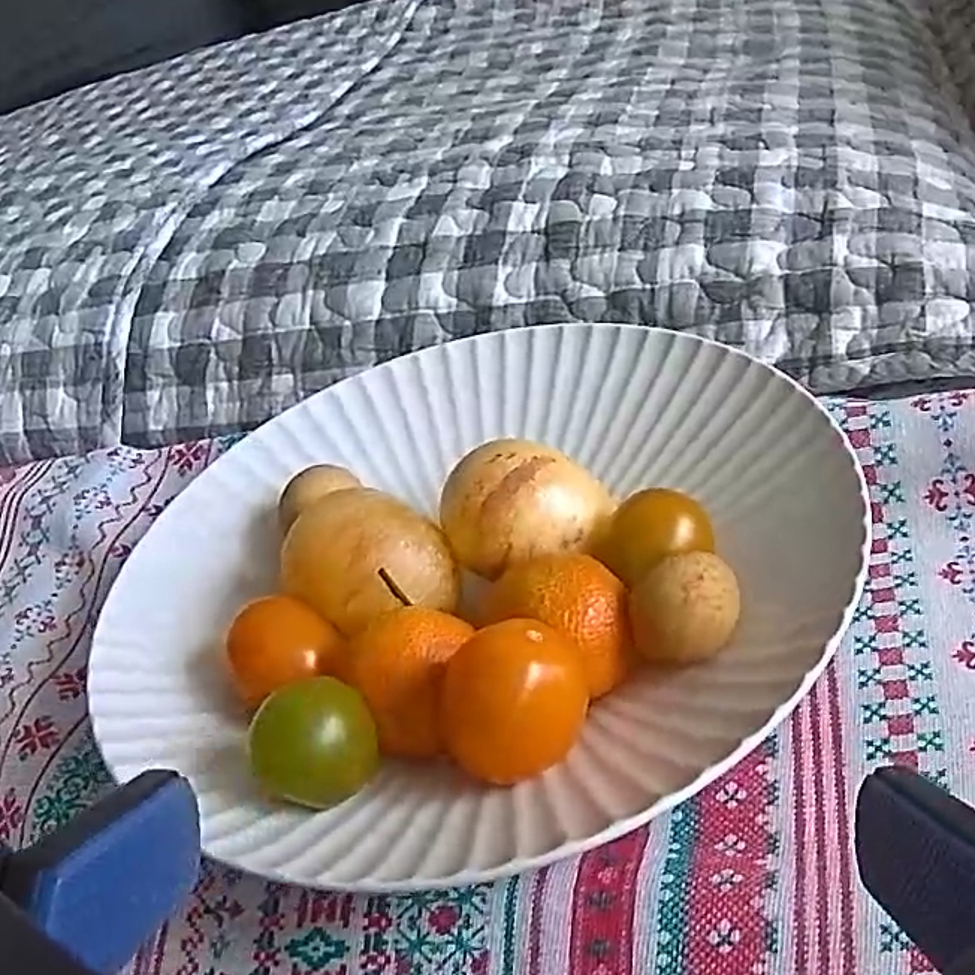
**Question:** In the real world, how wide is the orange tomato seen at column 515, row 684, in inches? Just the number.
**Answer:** 1.2

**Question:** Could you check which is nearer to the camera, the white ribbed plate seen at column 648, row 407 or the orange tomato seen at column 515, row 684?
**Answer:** orange tomato

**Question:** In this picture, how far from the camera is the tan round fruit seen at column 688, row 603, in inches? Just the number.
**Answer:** 9.8

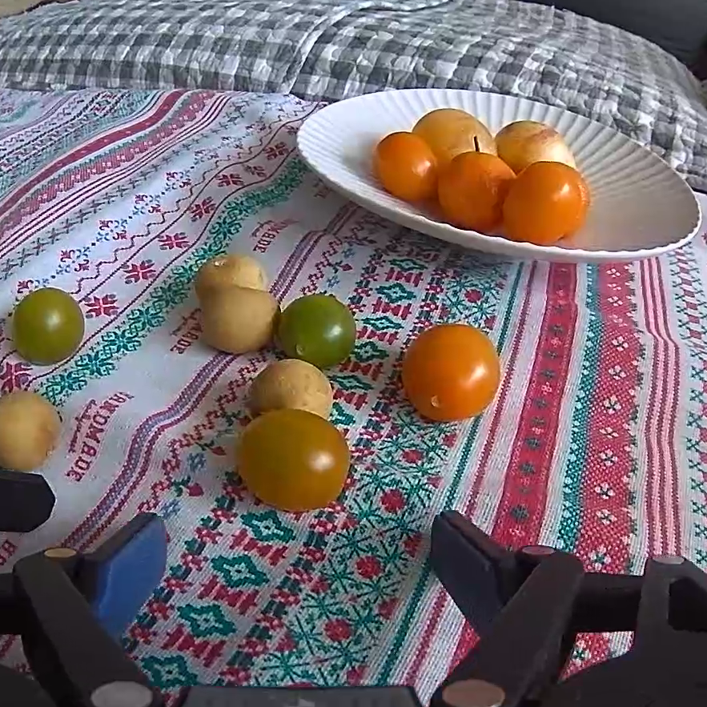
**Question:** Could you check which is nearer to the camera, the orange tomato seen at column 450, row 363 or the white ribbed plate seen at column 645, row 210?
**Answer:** orange tomato

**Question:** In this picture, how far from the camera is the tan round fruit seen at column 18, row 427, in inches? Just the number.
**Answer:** 6.8

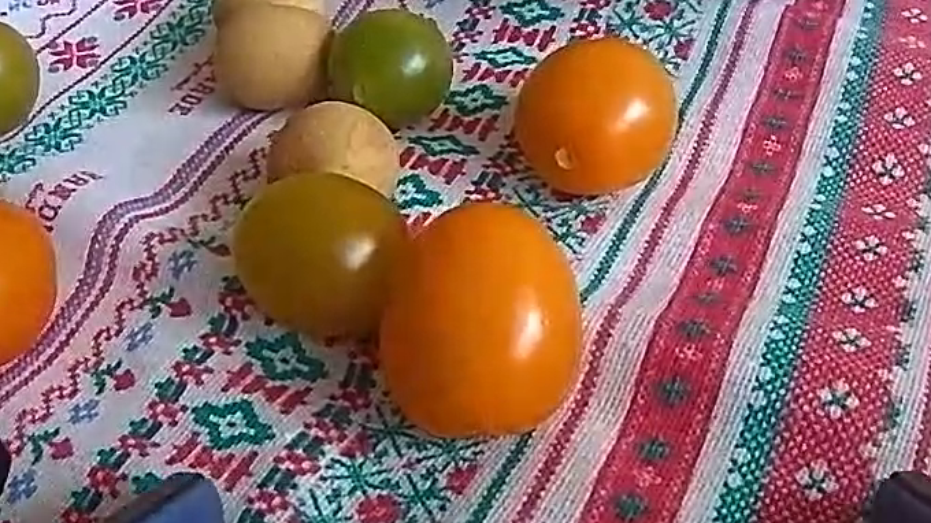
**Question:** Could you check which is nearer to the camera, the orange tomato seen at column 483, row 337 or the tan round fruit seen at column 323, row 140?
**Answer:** orange tomato

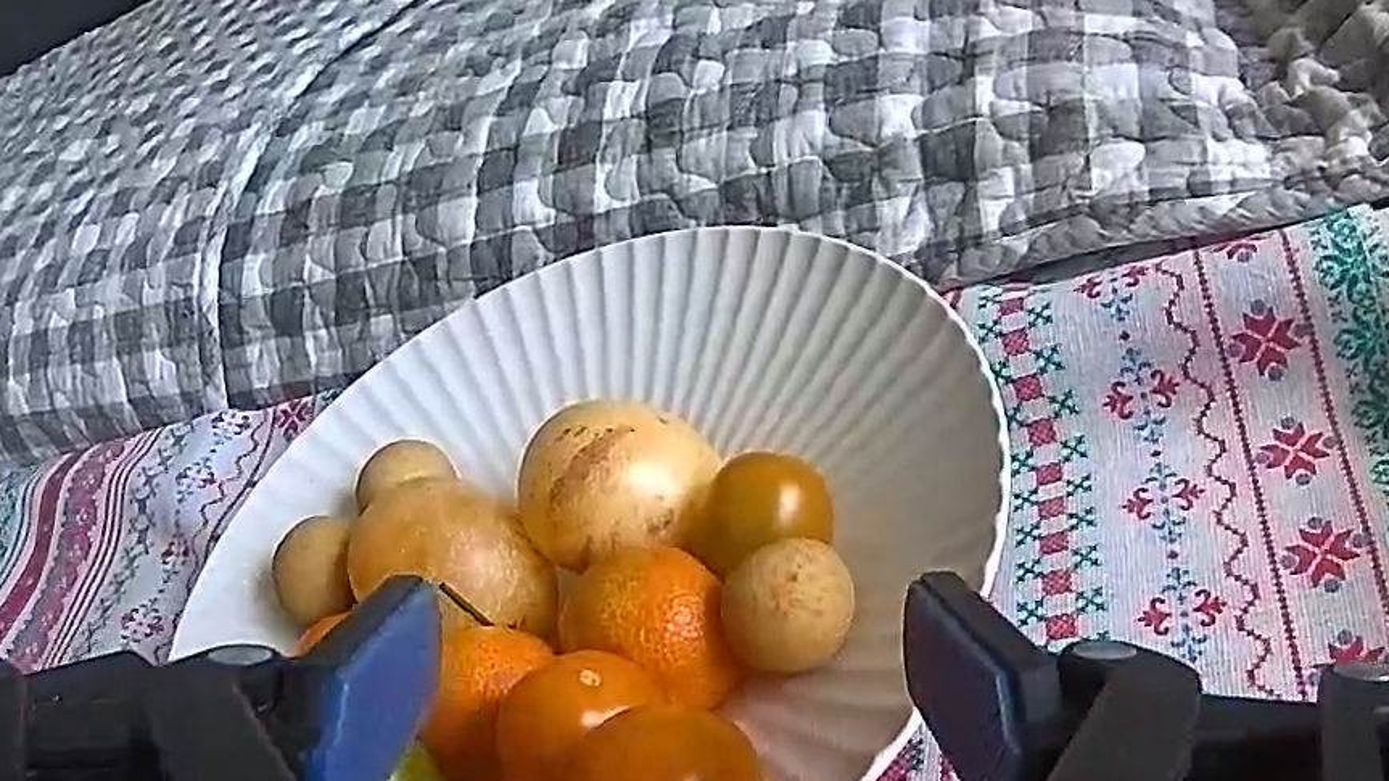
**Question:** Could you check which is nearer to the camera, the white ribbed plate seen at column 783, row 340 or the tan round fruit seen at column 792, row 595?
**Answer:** tan round fruit

